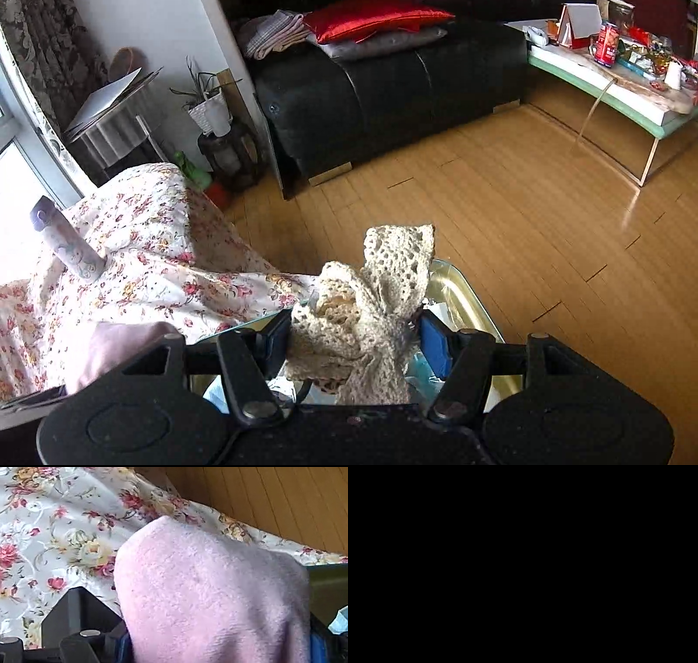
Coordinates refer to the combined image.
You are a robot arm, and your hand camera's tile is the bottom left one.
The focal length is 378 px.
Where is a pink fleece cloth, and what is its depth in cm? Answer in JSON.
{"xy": [212, 613], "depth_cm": 10.5}
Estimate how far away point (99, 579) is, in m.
0.289
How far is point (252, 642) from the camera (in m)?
0.103
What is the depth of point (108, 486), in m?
0.359
